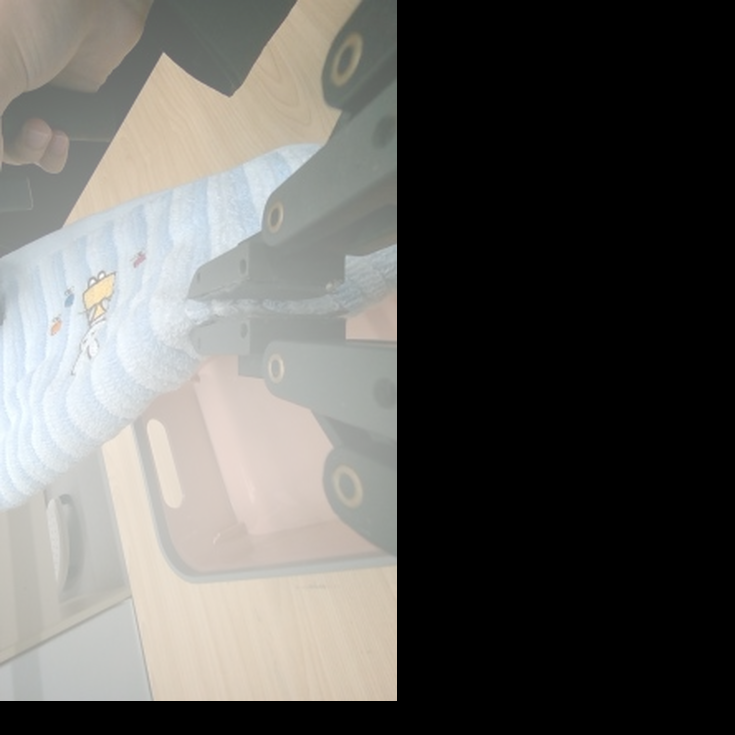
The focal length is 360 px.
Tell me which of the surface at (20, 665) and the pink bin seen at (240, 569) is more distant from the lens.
The surface at (20, 665).
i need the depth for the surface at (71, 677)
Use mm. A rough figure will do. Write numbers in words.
One thousand seventy-nine millimetres.
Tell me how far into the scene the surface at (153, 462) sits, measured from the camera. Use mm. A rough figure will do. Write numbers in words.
Three hundred twenty-nine millimetres.
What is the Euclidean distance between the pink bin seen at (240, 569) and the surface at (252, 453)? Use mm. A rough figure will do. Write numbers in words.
One hundred fourteen millimetres.
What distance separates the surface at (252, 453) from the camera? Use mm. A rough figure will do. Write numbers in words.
Three hundred forty-four millimetres.
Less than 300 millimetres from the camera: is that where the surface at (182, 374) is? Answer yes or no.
Yes.
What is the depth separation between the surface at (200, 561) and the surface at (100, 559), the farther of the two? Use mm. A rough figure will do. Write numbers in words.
One thousand two hundred eighty-seven millimetres.
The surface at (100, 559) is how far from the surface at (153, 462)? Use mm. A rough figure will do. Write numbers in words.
One thousand five hundred forty-nine millimetres.
